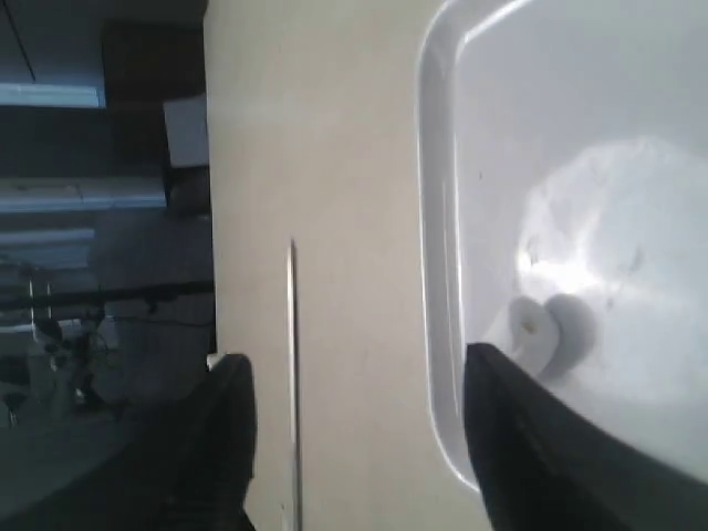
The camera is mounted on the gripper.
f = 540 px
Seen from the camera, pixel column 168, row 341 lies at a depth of 5.7 feet.
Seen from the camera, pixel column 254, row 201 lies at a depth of 2.0 feet.
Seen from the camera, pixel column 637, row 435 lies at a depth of 0.5 feet.
